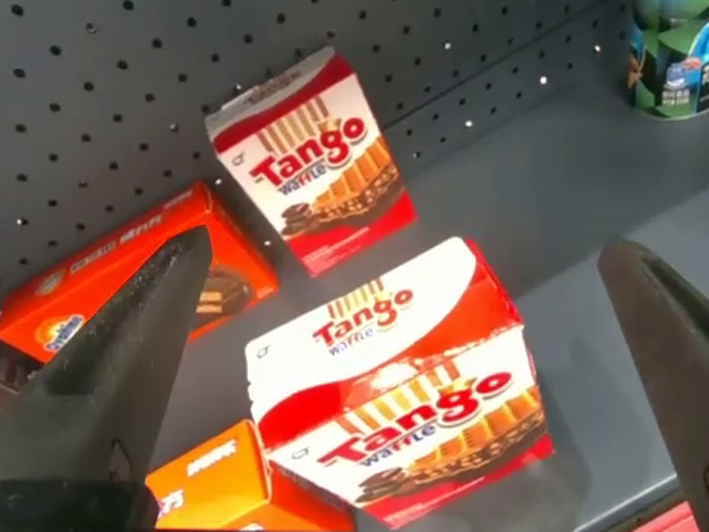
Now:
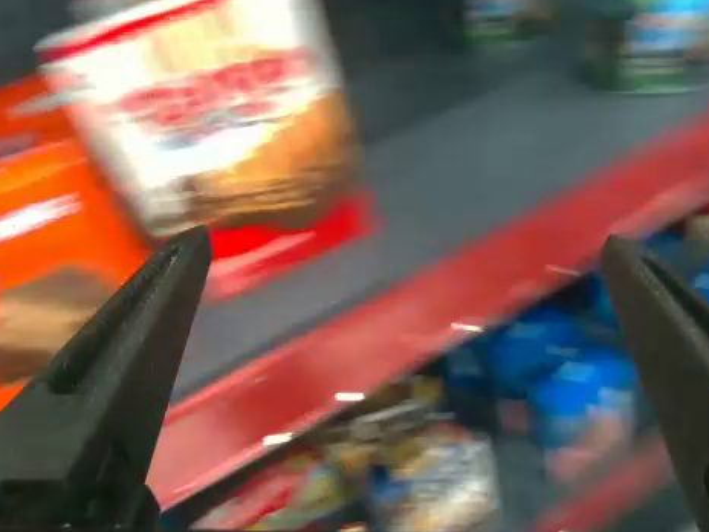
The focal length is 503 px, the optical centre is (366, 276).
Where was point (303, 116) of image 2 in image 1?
[499, 410]
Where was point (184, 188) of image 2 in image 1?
[369, 484]
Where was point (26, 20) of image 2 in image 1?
[150, 156]
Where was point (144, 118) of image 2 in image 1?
[337, 463]
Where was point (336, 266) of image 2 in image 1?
[515, 501]
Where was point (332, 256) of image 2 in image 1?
[507, 482]
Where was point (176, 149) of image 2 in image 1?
[365, 467]
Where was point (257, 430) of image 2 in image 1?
out of view
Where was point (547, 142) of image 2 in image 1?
out of view
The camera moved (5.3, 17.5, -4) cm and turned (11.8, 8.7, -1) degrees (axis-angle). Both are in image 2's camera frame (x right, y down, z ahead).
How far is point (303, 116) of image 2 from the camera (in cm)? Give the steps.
In image 1: (499, 410)
Lens distortion: small
With the camera's turn undone = (499, 410) rotated by (-11.8, -8.7, 1) degrees = (424, 525)
Parallax in y = 525 − 116 = 409 px
Pixels from centre = 525 − 276 = 249 px
Depth = (focal length × move down − pixels from centre × move ahead) ÷ parallax = (503 × 17.5 − 249 × (-4)) ÷ 409 = (8802.5 − (-996)) ÷ 409 = 9798.5 ÷ 409 = 24.0 cm
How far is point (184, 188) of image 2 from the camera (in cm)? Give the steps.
In image 1: (369, 484)
Lens distortion: small
With the camera's turn undone = (369, 484) rotated by (-11.8, -8.7, 1) degrees = (282, 622)
Parallax in y = 622 − 188 = 434 px
Pixels from centre = 622 − 276 = 346 px
Depth = (focal length × move down − pixels from centre × move ahead) ÷ parallax = (503 × 17.5 − 346 × (-4)) ÷ 434 = (8802.5 − (-1384)) ÷ 434 = 10186.5 ÷ 434 = 23.5 cm
